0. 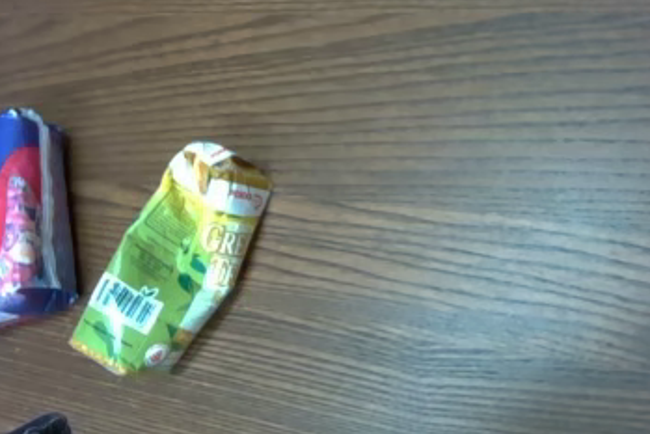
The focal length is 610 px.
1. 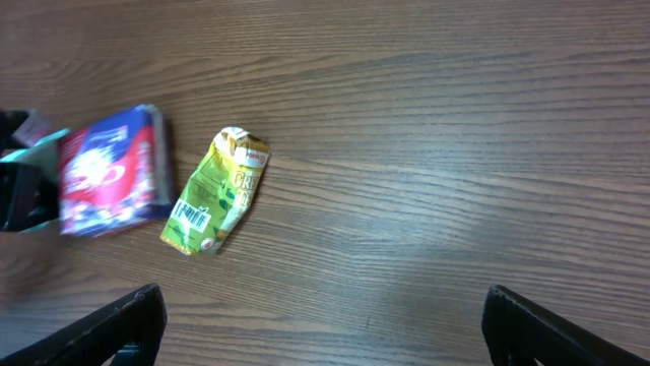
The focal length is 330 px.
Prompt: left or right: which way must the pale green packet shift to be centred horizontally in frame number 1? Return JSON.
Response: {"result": "right"}

